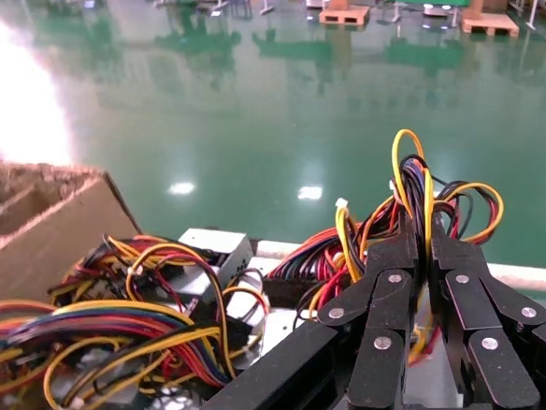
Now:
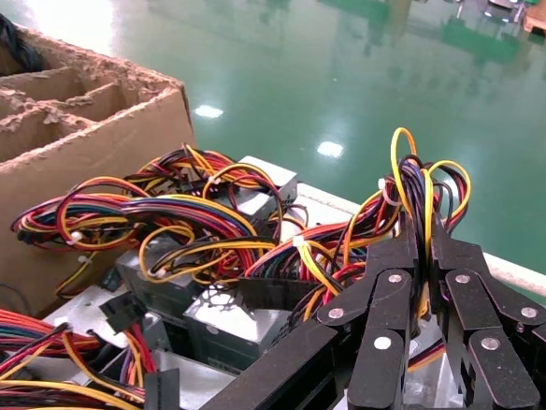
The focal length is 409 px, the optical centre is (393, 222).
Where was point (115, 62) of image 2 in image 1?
[27, 167]
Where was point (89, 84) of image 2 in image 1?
[5, 198]
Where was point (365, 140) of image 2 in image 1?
[337, 176]
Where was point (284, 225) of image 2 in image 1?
[235, 296]
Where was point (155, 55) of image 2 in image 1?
[112, 148]
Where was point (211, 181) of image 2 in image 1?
[131, 273]
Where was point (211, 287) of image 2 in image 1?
[164, 393]
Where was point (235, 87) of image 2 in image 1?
[197, 158]
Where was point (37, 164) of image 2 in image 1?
out of view
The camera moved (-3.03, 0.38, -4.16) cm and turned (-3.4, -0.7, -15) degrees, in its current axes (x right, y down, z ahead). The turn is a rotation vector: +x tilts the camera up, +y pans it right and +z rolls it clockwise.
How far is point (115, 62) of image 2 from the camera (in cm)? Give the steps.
In image 1: (27, 167)
Lens distortion: small
Corrected for the turn = (27, 167) rotated by (3.4, 0.7, 15) degrees = (60, 50)
Disparity in x = 60 − 115 = -55 px
Pixels from centre = 60 − 393 = -333 px
Depth = (focal length × move right − pixels from centre × move ahead) / disparity = (409 × (-3.03) − (-333) × (-4.16)) / (-55) = (-1239.27 − 1385.28) / (-55) = -2624.55 / (-55) = 47.7 cm
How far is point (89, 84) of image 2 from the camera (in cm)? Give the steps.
In image 1: (5, 198)
Lens distortion: too large to triangulate
Depth by eye ≈ 49.3 cm
